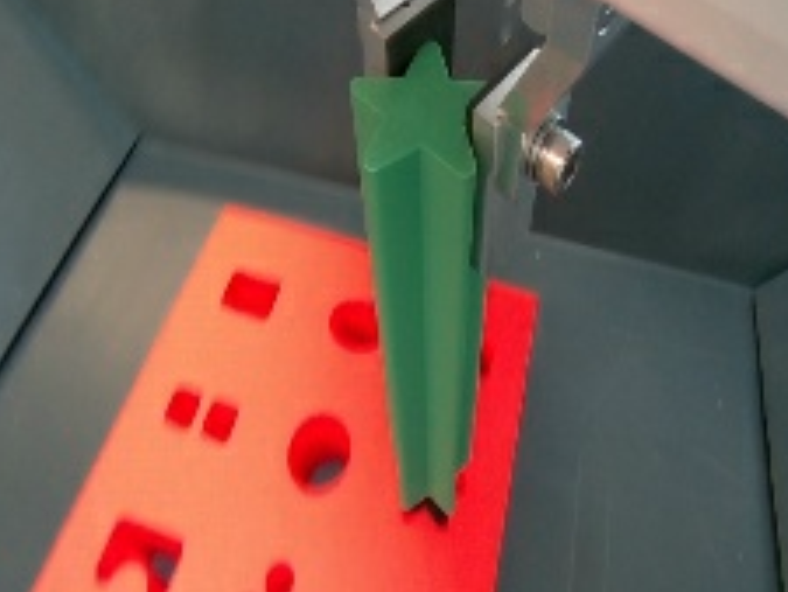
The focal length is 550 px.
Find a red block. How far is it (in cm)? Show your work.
Position in the image: (246, 583)
Opposite edges: (110, 439), (499, 556)
Size in pixels = √((499 - 110)² + (556 - 439)²) = 406 px
True size ≈ 22.8 cm
Distance from the camera = focal length · true size / size in pixels = 550 · 22.8 / 406 = 30.9 cm
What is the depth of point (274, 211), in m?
0.461
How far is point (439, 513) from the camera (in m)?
0.298
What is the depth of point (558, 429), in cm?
37.5
